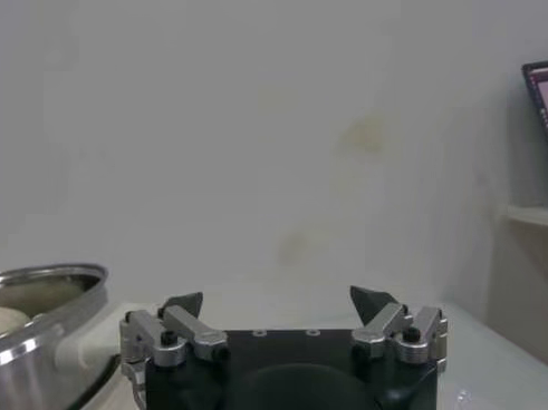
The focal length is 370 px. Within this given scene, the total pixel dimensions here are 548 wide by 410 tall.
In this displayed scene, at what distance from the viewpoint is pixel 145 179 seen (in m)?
0.620

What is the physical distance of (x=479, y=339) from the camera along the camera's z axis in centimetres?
55.9

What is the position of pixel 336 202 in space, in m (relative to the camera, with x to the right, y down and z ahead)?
(0.112, -0.005, 0.670)

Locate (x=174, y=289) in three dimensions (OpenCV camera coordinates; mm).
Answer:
(-177, 150, 645)

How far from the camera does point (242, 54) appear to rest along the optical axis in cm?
62.2

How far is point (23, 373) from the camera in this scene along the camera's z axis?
0.224 meters

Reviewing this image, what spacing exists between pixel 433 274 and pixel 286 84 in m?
0.451

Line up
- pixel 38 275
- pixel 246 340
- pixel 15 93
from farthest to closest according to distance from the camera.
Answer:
pixel 15 93 → pixel 38 275 → pixel 246 340

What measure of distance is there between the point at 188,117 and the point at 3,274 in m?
0.351

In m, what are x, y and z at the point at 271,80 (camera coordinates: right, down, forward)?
(-0.004, -0.212, 0.632)

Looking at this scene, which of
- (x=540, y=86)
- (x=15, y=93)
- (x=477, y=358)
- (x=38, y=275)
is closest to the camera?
(x=38, y=275)

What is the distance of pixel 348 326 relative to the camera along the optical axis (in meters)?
0.637

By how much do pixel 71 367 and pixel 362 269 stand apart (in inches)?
21.31

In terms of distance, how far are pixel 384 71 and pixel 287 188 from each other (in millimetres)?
269

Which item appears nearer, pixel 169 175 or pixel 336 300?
pixel 169 175

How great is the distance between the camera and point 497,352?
1.706 feet

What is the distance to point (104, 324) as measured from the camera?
276mm

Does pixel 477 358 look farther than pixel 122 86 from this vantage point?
No

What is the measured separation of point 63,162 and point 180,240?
0.234m

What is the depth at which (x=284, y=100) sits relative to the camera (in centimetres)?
63.8

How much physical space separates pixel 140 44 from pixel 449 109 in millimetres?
554

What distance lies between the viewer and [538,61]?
702 mm

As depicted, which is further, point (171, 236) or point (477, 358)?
point (171, 236)
